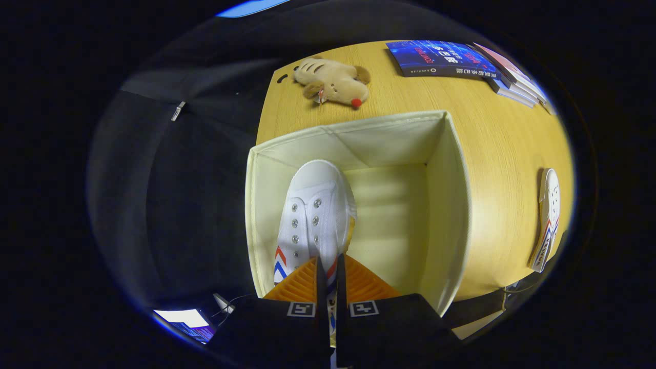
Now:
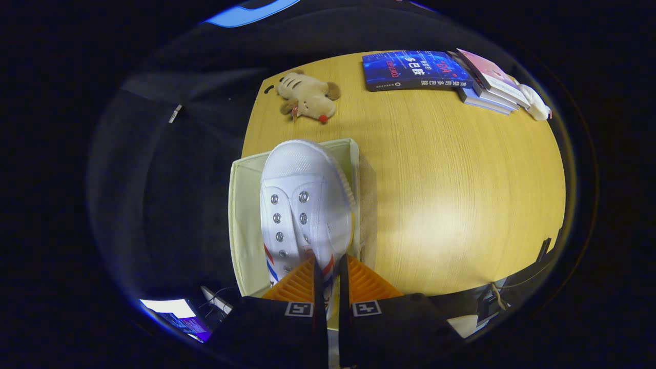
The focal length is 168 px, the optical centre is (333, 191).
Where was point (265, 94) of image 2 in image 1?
[279, 84]
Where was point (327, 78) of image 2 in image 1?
[351, 63]
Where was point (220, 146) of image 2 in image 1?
[228, 144]
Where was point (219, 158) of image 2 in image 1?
[228, 155]
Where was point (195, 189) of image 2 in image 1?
[203, 191]
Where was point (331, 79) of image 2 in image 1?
[357, 64]
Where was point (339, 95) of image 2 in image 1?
[369, 79]
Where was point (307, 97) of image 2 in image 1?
[334, 79]
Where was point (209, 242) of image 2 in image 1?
[221, 247]
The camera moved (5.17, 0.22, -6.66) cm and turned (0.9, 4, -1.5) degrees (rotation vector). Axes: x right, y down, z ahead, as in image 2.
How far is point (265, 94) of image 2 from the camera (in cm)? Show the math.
Same point in image 1: (279, 84)
Lens distortion: too large to triangulate
Estimated depth ≈ 48.5 cm
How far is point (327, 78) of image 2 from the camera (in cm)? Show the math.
Same point in image 1: (351, 63)
Lens distortion: too large to triangulate
Estimated depth ≈ 39.8 cm
